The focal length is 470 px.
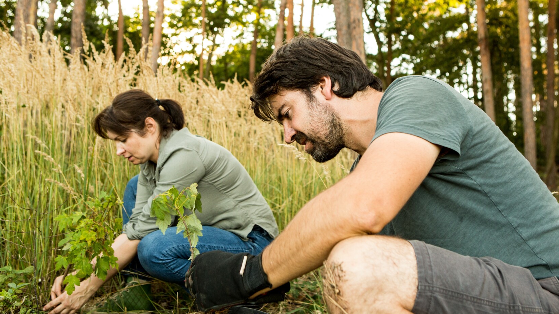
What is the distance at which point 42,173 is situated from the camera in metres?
2.69

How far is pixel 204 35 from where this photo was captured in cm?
1559

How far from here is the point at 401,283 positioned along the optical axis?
112 cm

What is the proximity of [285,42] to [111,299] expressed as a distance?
152cm

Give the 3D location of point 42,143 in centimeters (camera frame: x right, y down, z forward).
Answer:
(-129, -8, 259)

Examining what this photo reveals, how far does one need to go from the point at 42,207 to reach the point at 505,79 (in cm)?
1278

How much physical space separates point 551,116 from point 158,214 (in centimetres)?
901

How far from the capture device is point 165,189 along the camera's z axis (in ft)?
7.06

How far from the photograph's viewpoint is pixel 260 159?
157 inches

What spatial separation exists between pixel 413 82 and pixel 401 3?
13.4m

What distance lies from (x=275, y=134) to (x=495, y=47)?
10117 mm

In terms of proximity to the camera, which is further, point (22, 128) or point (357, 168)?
point (22, 128)

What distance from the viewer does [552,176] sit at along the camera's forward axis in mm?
7810

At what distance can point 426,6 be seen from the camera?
53.3 ft

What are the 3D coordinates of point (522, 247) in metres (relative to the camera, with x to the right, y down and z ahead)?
(0.66, 0.24, 1.28)

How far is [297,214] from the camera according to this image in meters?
1.28

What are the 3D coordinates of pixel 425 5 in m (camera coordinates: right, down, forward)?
(5.10, -5.30, 16.39)

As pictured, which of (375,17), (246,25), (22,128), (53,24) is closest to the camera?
(22,128)

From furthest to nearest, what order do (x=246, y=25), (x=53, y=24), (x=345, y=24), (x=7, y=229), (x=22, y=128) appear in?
(x=246, y=25) > (x=53, y=24) > (x=345, y=24) > (x=22, y=128) > (x=7, y=229)

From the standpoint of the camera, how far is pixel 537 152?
47.1 feet

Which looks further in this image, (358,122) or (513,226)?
(358,122)

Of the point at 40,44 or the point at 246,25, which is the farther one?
the point at 246,25

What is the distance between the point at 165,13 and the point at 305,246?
19.3 meters
